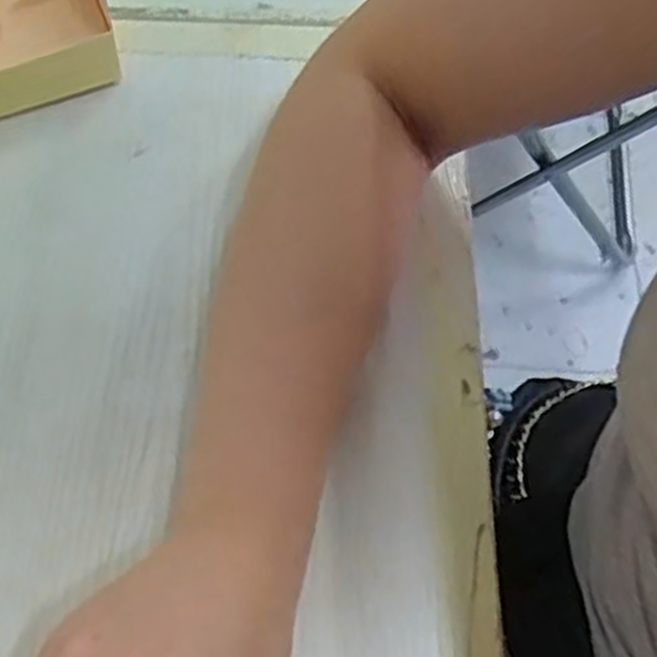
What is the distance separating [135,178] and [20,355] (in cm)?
10.7

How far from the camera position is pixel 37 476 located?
12.83 inches

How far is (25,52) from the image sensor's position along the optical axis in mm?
373

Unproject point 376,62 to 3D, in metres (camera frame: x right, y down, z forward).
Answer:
(0.018, -0.107, 0.329)

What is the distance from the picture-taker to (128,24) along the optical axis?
0.43 meters

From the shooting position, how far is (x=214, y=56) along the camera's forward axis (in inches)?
16.69

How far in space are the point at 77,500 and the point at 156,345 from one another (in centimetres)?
7.8

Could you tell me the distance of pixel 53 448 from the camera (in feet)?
1.09

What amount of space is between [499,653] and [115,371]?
7.72 inches

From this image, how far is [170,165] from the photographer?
15.49 inches

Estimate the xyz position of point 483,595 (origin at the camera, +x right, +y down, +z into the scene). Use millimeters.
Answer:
(60, 107, 328)

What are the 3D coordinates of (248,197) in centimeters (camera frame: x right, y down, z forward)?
(-3.8, -6.1, 36.7)

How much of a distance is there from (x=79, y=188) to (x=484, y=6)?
0.664 ft

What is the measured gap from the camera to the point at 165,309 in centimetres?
36.4

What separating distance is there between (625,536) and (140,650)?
0.20 m

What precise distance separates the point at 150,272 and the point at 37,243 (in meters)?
0.06

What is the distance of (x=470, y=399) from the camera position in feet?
1.19

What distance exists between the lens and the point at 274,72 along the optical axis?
419mm
